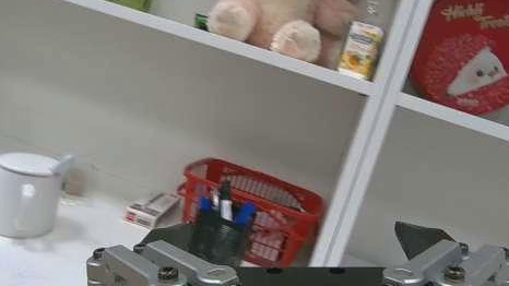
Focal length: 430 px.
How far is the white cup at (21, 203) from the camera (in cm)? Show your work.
True span: about 11.2 cm
Endpoints: (12, 237), (36, 155)
Apparent span = sqrt((36 - 12)^2 + (237 - 155)^2) = 85 px
Distance = focal length * true span / apparent span = 430 * 11.2 / 85 = 56.7 cm
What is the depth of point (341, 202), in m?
0.595
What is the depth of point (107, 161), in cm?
89.8
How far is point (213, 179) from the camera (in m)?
0.831
